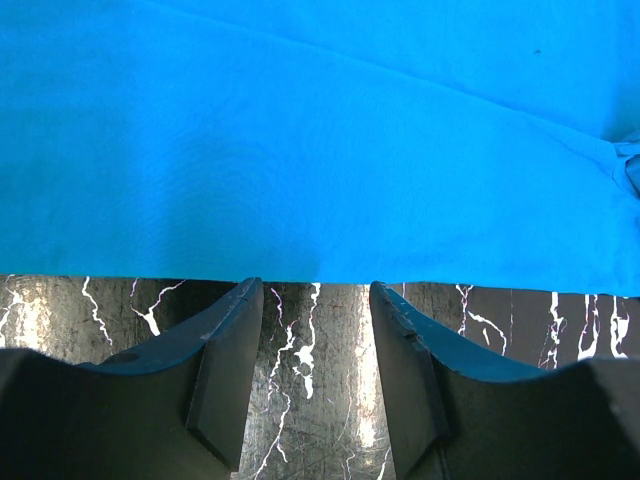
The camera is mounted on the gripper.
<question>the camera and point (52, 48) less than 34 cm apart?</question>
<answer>Yes.</answer>
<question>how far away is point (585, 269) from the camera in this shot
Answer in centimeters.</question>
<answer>Around 27.6 cm.</answer>
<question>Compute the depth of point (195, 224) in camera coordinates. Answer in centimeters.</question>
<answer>Around 17.4 cm.</answer>
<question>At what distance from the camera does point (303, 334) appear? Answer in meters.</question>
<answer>Around 0.196 m.</answer>
